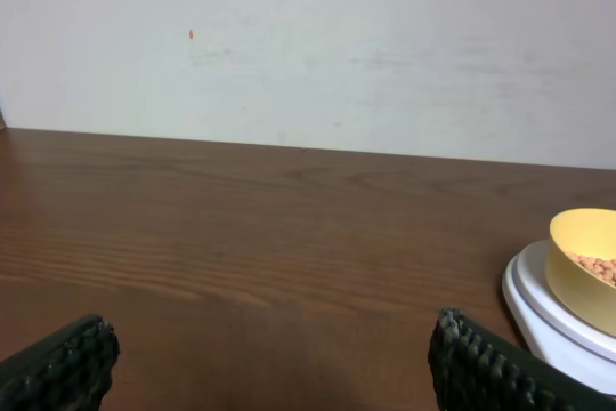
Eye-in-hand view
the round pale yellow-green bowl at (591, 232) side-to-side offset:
26.7 cm right
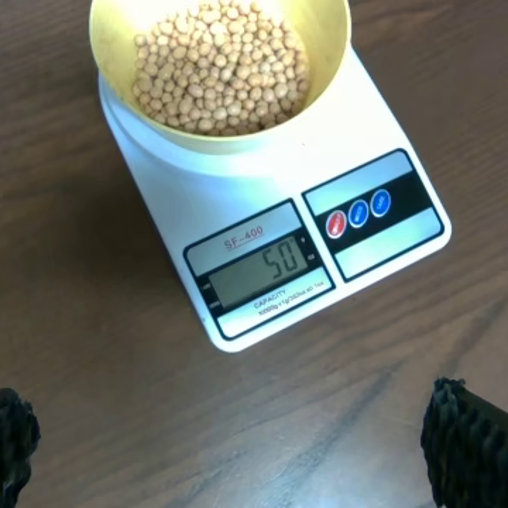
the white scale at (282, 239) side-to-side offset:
2.8 cm right
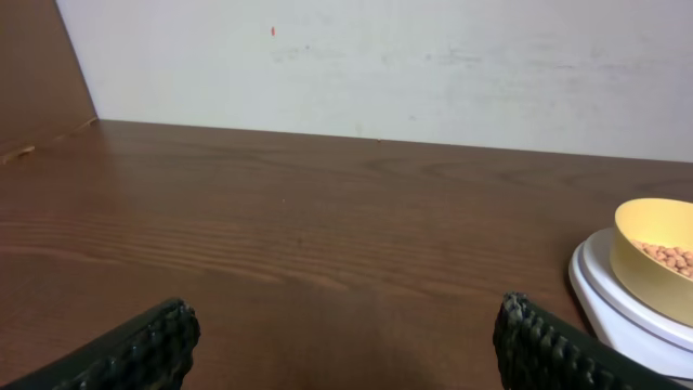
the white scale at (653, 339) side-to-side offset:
22.4 cm right
